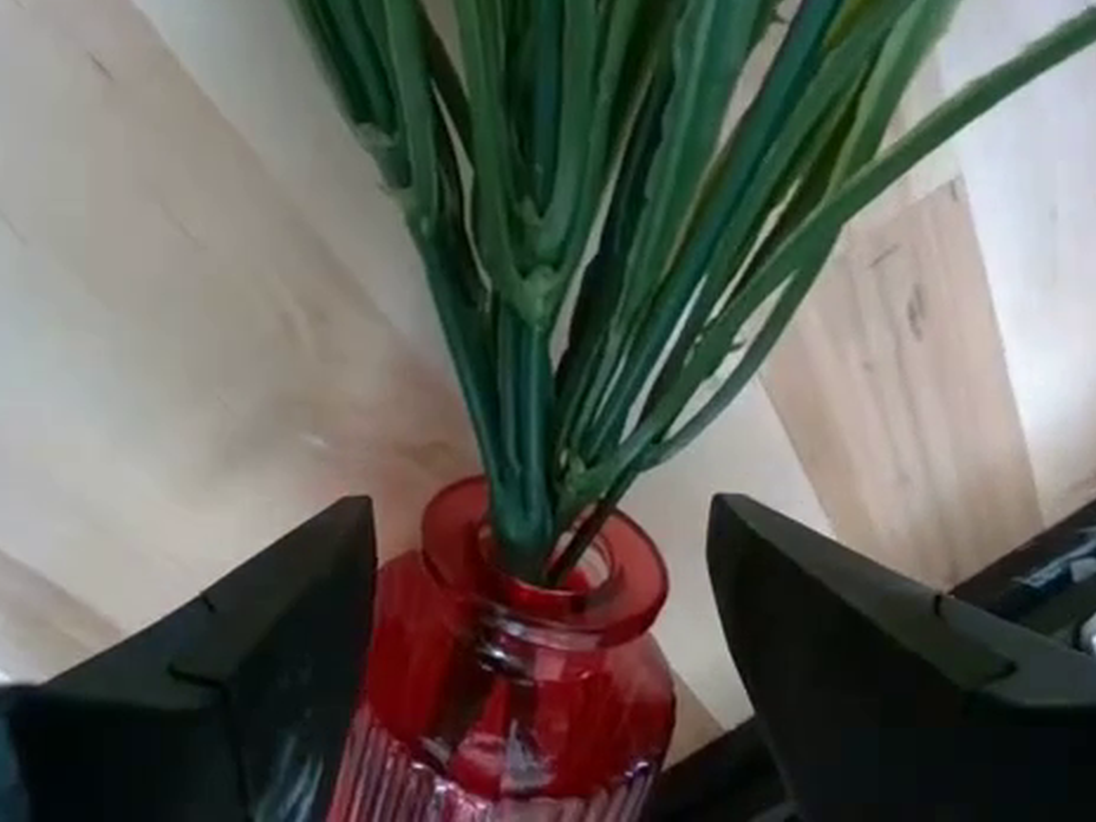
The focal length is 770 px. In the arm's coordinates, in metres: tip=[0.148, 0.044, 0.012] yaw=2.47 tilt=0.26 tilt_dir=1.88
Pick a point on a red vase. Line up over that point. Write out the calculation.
Red vase: at (506, 657)
Going straight down, the gripper lands at: (547, 528)
Gap right in the image: about -0.009 m
Gap up in the image: about -0.011 m
Image right, in the arm's axes = (cos(yaw), sin(yaw)) = (cos(2.47), sin(2.47)) = (-0.783, 0.622)
Image up, in the arm's axes = (-sin(yaw), cos(yaw)) = (-0.622, -0.783)
Move = gap right * image right + gap up * image up = -0.009 * (-0.783, 0.622) + (-0.011) * (-0.622, -0.783) = (0.014, 0.003) m
Target = tip + move = (0.148, 0.044) + (0.014, 0.003) = (0.162, 0.047) m
Length of the move = sqrt(0.014^2 + 0.003^2) = 0.014 m
Already lined up (within 0.02 m)? 0.014 < 0.02, so yes
